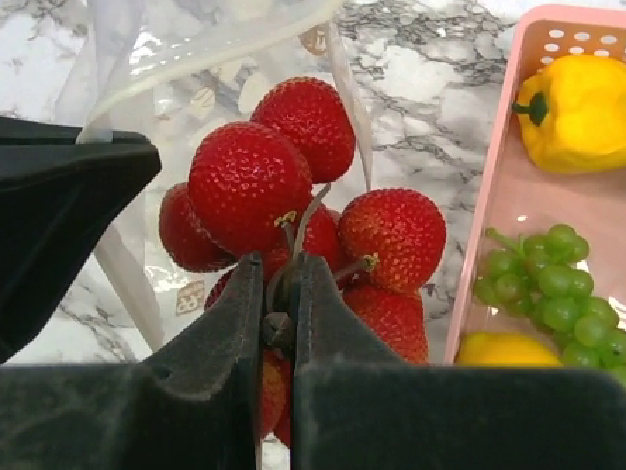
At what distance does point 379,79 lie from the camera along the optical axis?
422mm

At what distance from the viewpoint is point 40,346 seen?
453mm

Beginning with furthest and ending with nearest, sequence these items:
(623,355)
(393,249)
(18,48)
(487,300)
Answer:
(18,48) → (487,300) → (623,355) → (393,249)

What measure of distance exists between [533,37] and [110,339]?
0.38m

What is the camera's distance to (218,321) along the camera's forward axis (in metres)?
0.10

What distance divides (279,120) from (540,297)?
23.7 cm

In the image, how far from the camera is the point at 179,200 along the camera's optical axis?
18.6cm

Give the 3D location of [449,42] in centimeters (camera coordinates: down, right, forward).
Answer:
(-14.7, 10.5, 41.3)

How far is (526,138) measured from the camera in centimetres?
36.2

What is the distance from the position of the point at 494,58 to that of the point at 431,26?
0.182 feet

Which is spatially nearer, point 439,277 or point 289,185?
point 289,185

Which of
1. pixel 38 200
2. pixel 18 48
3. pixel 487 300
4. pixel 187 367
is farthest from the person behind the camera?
pixel 18 48

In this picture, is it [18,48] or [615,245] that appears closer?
[615,245]

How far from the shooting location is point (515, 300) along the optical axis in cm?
34.4

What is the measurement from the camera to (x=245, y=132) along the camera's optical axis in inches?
6.19

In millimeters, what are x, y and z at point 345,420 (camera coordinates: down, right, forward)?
(11, 2, 33)

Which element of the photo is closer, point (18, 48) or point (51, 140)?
point (51, 140)

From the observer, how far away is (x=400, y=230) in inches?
7.03

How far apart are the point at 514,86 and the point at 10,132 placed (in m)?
0.28

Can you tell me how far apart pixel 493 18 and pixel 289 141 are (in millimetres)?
317

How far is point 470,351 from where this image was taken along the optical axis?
32.5 centimetres

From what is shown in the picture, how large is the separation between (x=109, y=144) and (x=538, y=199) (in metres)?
0.30

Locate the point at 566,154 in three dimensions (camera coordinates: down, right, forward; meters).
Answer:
(-0.048, 0.151, 0.325)
